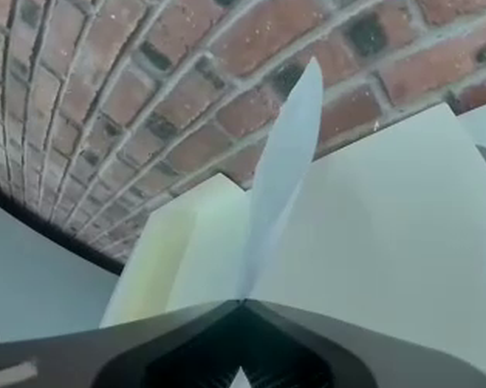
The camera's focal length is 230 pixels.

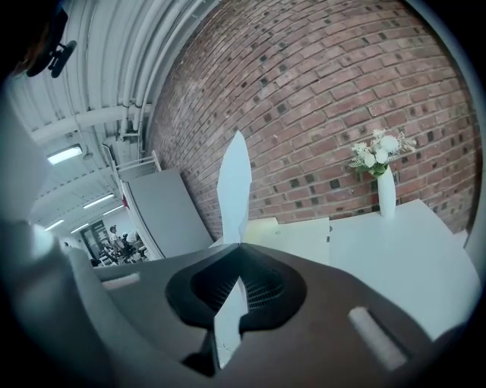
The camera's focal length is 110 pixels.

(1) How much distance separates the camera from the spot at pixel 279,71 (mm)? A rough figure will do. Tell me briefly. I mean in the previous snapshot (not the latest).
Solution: Looks like 221 mm.
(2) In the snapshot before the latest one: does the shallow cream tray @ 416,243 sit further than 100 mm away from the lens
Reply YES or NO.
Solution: YES
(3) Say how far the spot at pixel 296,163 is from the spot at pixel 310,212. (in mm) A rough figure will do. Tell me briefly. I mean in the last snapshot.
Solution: approx 266 mm
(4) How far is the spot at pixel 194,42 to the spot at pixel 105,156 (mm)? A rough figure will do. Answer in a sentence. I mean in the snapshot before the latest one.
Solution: It's about 278 mm.
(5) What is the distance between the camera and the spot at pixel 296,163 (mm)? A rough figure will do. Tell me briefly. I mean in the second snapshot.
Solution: Around 520 mm.
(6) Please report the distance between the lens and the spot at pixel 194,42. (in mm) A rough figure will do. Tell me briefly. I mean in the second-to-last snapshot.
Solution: Maybe 211 mm.
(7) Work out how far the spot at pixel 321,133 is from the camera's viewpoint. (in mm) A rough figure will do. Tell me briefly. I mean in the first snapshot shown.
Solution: Depth: 270 mm.
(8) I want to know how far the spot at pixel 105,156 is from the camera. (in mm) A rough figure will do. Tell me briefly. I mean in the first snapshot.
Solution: Depth: 386 mm.
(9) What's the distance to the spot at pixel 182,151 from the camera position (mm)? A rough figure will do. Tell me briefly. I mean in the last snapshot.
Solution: 1058 mm from the camera.
